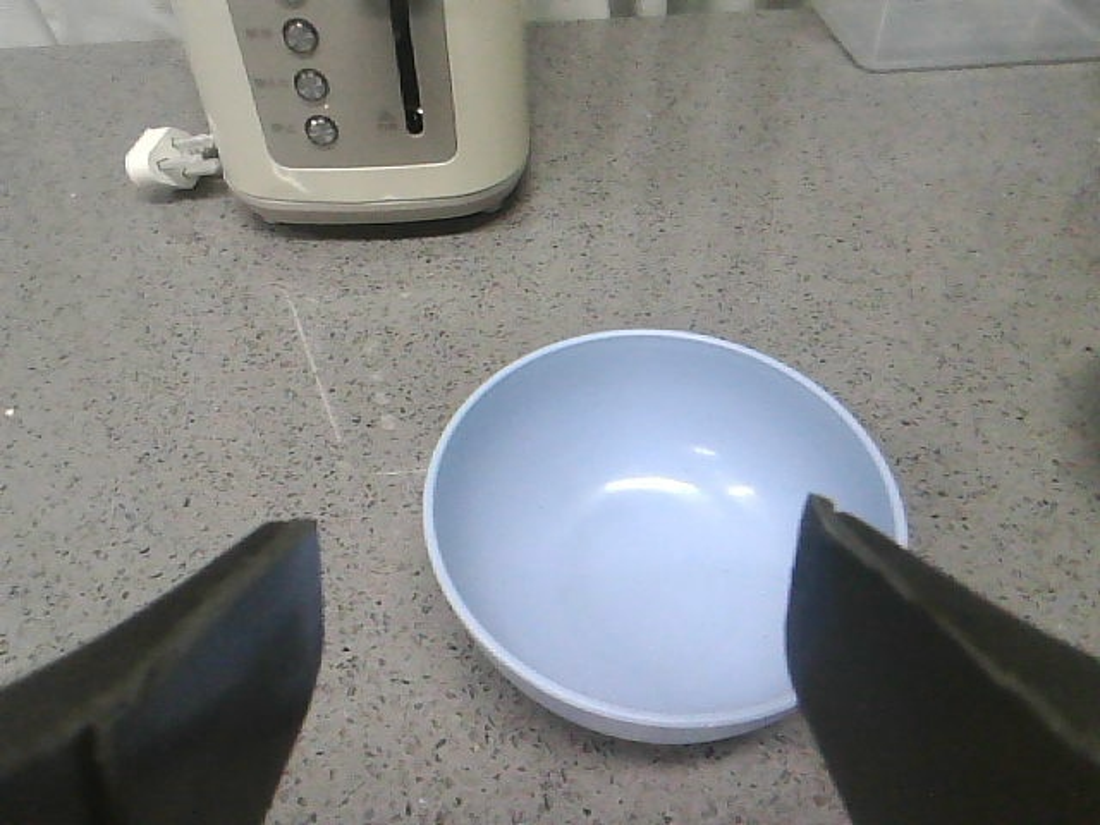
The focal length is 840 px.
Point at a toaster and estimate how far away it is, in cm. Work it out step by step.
Position in the image: (370, 102)
Opposite edges: (205, 111), (526, 111)
Apparent span = 526 - 205 = 321 px
True span ≈ 14.3 cm
Distance from the camera = focal length × true span / apparent span = 840 × 14.3 / 321 = 37.4 cm
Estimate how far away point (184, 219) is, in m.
0.434
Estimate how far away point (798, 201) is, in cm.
43.9
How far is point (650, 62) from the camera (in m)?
0.553
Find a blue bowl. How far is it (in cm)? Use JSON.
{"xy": [660, 525], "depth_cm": 29.1}
